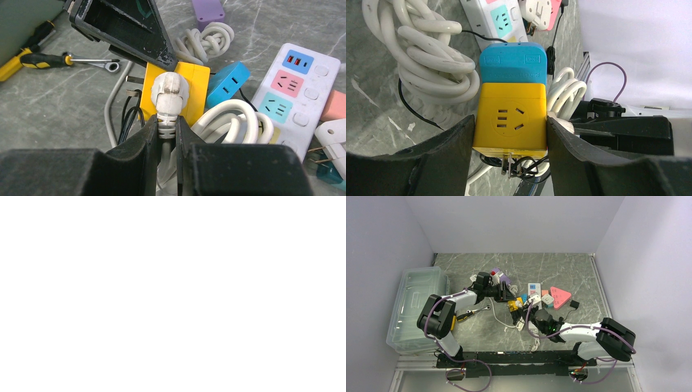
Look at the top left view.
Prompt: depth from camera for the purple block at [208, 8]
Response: approx. 35.1 cm

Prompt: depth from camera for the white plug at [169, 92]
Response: approx. 13.2 cm

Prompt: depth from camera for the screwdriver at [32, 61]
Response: approx. 33.2 cm

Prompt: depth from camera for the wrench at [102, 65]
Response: approx. 33.4 cm

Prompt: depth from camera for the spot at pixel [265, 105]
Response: approx. 22.8 cm

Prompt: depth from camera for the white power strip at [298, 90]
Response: approx. 23.2 cm

